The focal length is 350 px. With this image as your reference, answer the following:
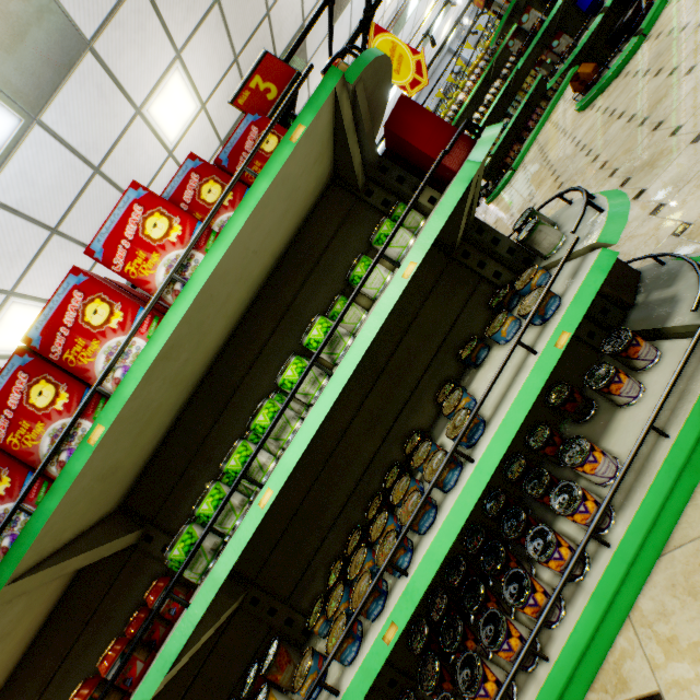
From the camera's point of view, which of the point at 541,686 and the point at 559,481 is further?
the point at 559,481

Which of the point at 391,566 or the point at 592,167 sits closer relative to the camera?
the point at 391,566

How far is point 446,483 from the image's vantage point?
4.23ft

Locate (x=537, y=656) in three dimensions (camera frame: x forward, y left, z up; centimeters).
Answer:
(129, -69, -113)

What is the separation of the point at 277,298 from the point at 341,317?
0.67 metres

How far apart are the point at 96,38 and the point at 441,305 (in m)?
4.40

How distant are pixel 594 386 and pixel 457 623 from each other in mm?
1198

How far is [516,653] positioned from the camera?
1.28m

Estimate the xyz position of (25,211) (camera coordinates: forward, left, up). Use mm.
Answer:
(3760, 3484, 1486)

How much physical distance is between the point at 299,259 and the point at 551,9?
710 cm

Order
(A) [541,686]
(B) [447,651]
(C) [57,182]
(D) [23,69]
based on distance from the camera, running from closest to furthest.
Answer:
(A) [541,686] → (B) [447,651] → (D) [23,69] → (C) [57,182]

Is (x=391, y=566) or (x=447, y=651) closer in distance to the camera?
(x=391, y=566)

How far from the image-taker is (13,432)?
120cm

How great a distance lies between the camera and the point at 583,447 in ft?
4.70

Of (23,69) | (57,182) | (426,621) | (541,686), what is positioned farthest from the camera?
(57,182)

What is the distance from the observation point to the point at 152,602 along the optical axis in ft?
5.08

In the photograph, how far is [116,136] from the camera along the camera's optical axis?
166 inches

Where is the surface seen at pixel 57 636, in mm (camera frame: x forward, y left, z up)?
(1687, 1410, -1378)

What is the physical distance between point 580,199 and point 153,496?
260 cm

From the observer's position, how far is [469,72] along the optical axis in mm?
9328

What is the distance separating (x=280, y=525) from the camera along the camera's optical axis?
5.80 ft

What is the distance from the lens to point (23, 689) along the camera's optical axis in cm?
167

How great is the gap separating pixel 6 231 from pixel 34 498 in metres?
3.98
